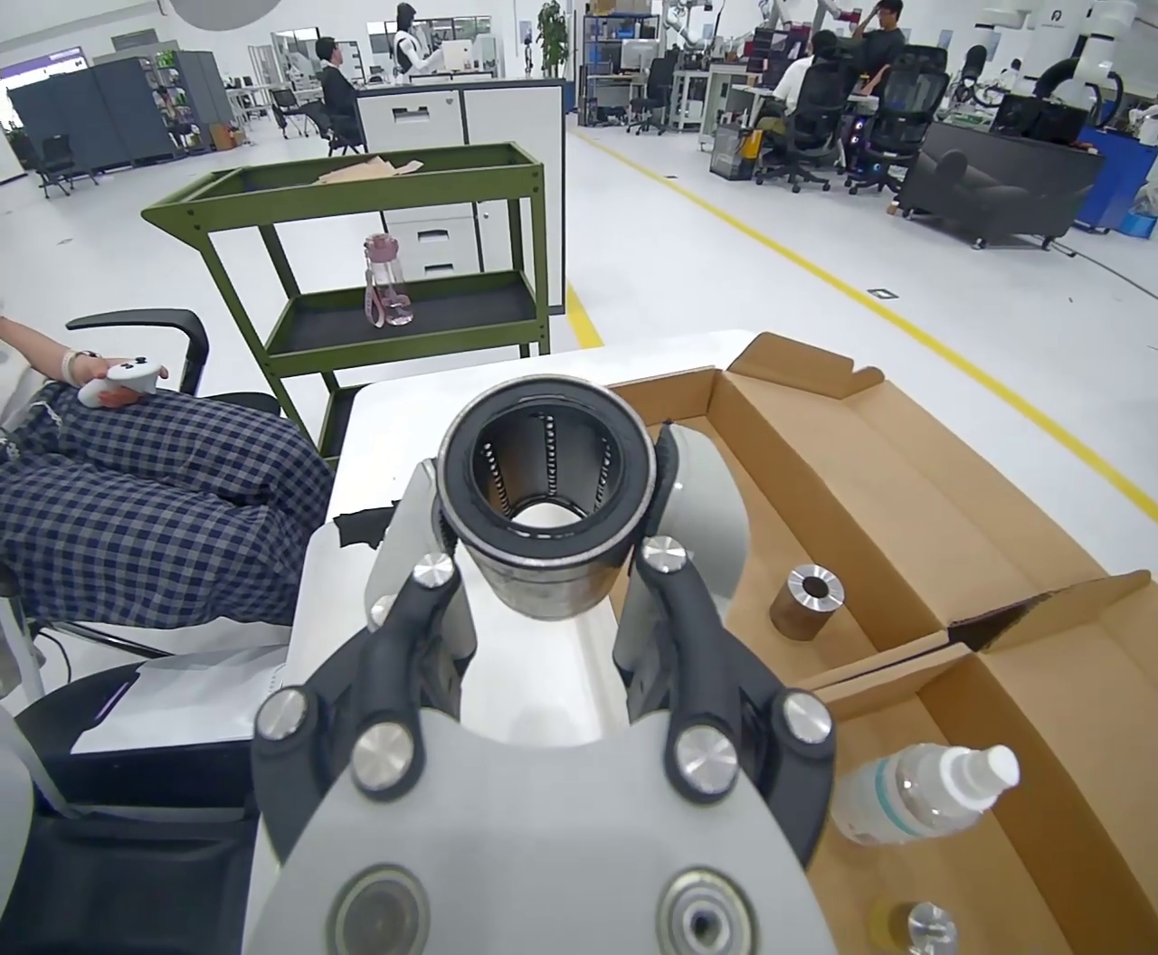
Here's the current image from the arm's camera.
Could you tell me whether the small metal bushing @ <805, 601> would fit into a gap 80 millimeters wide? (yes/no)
Yes
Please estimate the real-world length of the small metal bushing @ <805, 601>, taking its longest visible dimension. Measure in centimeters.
Approx. 6.1 centimeters
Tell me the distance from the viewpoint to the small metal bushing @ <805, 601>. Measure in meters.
Approx. 0.299 meters
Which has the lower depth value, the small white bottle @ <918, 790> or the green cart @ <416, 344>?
The small white bottle
